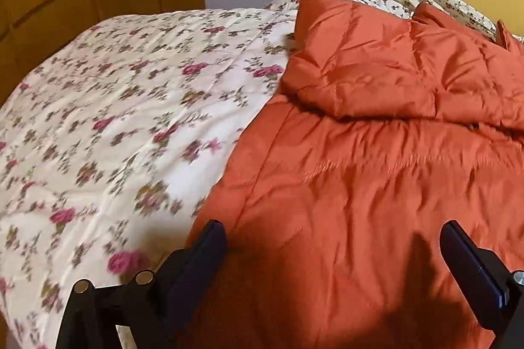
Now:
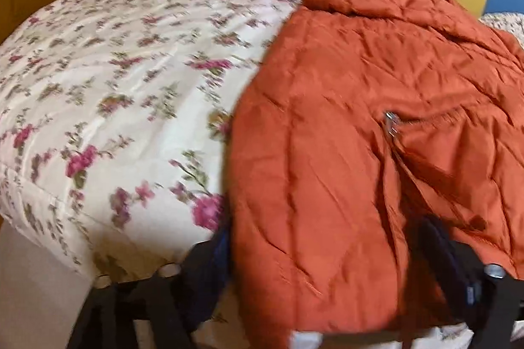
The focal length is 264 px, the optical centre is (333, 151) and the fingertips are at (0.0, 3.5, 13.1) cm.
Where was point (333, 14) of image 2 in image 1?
[319, 119]
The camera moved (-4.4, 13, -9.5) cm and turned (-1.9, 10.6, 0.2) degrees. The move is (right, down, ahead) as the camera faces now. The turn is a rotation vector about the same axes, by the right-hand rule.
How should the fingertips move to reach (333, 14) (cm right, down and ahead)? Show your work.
In image 1: (319, 119)
Lens distortion: too large to triangulate
Estimated depth ≈ 26.7 cm
Right of the camera ≈ 0.0 cm
Down from the camera ≈ -15.5 cm
Offset = (right, down, depth) - fingertips = (0.0, -15.5, 26.7) - (0.0, 3.5, 13.1) = (0.0, -19.0, 13.6) cm
Would closing now pinch that exact spot? no
